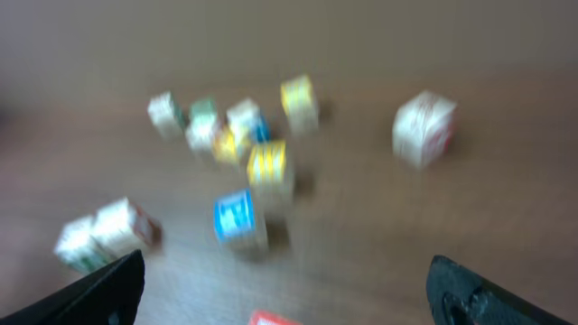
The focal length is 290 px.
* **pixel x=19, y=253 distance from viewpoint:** 296 mm
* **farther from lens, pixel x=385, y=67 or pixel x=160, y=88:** Pixel x=160, y=88
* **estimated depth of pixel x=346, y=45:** 310 mm
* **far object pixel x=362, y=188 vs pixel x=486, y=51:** Pixel x=486, y=51
